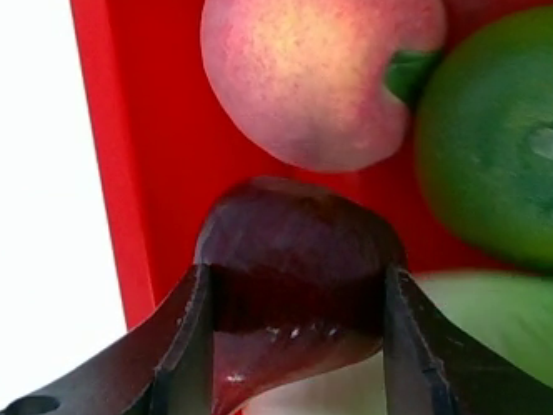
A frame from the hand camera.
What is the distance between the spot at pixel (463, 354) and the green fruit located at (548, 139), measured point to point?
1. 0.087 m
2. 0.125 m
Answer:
1.
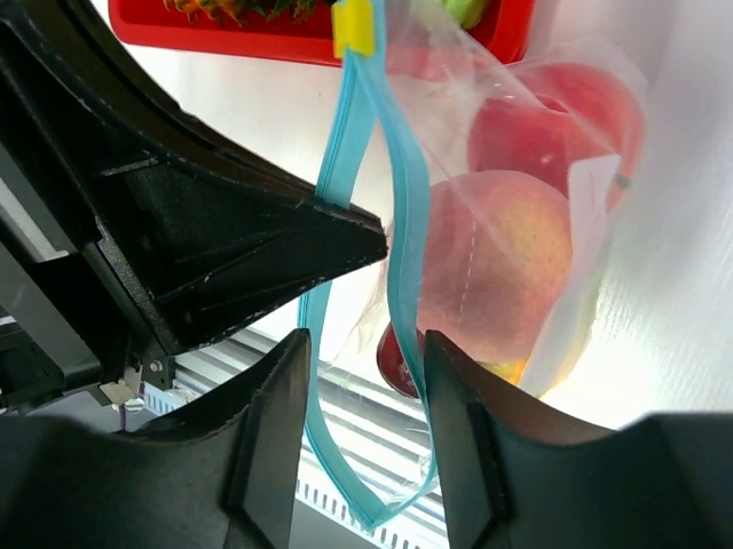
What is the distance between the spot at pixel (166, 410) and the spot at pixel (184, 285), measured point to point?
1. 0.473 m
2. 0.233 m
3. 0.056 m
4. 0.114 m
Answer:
1.
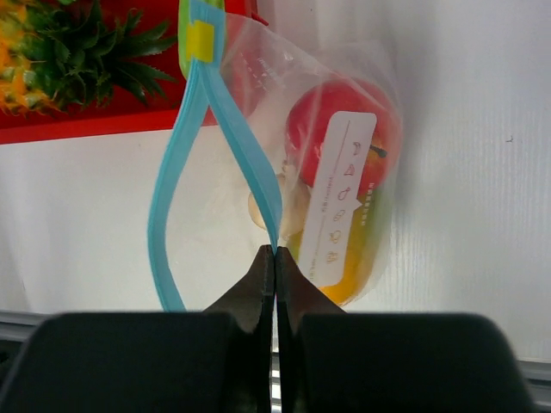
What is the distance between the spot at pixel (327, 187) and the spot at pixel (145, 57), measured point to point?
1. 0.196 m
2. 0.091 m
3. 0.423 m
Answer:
1.
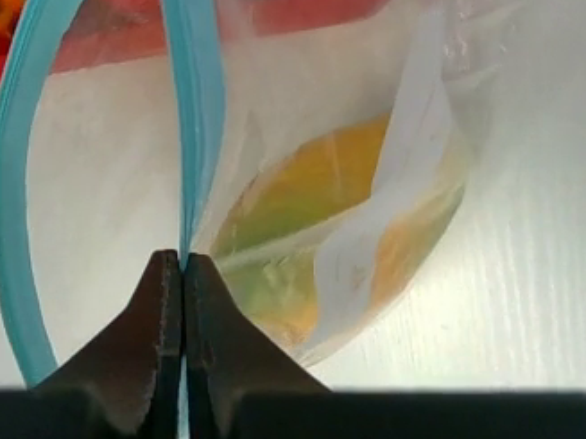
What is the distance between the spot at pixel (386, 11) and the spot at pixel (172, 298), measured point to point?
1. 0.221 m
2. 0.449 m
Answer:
1.
